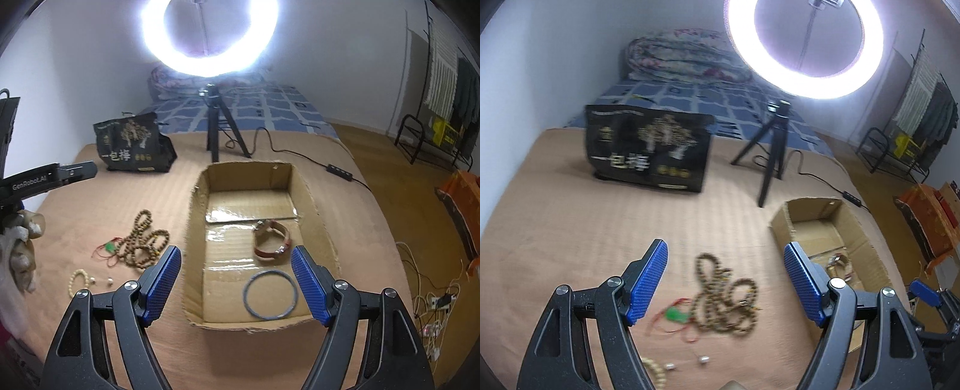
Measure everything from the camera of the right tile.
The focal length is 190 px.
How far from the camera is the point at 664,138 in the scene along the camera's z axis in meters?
0.299

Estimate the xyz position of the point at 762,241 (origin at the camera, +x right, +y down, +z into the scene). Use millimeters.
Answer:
(71, 79, 319)

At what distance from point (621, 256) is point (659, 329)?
0.385ft

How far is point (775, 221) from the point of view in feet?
1.056

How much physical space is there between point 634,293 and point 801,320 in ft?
0.870

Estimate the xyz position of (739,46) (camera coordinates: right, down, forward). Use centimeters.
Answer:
(2.9, -22.4, 22.9)

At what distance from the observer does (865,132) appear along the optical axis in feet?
5.593

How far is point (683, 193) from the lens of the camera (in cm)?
35.8

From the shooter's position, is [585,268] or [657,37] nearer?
[585,268]

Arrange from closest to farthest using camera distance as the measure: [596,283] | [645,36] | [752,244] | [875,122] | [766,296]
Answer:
[596,283] → [766,296] → [752,244] → [645,36] → [875,122]

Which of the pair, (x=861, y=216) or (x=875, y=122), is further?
(x=875, y=122)

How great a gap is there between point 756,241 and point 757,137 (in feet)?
0.673

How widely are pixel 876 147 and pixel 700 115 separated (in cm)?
254.0

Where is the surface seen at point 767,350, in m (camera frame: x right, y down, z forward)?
(0.062, 0.207, 0.192)

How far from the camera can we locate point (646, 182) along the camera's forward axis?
0.339 m

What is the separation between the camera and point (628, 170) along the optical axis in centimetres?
32.4

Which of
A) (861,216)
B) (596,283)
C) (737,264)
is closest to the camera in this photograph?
(596,283)

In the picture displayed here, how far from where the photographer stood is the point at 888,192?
129.0 cm

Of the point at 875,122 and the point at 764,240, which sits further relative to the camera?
the point at 875,122

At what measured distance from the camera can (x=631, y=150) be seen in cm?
30.6

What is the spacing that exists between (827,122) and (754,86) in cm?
97.3

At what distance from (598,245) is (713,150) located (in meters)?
0.344

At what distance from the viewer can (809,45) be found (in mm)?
216
